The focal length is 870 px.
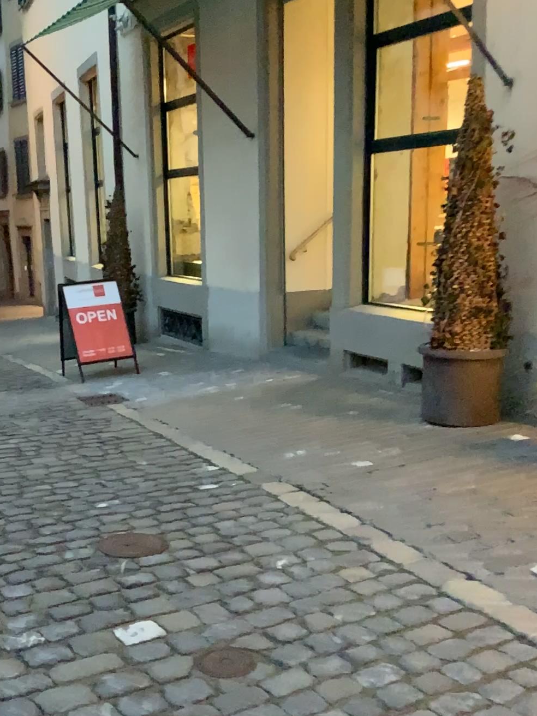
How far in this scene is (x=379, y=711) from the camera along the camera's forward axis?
8.00 feet

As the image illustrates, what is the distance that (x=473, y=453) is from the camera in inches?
196

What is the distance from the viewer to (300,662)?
2719 mm

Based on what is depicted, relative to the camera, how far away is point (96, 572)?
3.41 meters

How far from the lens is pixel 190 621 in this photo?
3.00 metres

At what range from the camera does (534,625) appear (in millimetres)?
2929

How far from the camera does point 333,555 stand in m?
3.62

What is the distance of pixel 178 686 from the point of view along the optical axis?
256 cm

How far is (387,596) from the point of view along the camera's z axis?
3.20 meters
